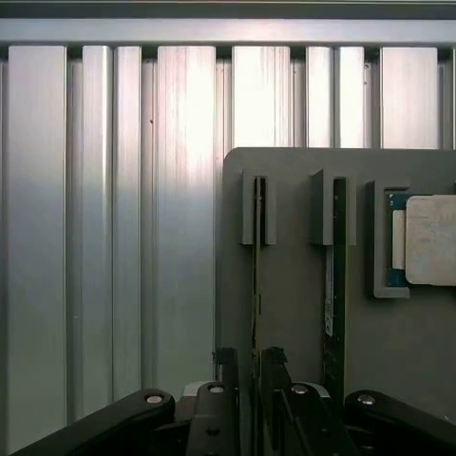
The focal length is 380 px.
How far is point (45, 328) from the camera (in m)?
0.197
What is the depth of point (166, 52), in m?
0.199
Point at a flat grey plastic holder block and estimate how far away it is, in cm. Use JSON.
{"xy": [299, 324], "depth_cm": 19.1}
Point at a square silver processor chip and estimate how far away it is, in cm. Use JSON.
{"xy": [442, 240], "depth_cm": 17.8}
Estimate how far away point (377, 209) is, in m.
0.181
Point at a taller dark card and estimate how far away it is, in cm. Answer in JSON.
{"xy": [337, 275], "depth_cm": 17.1}
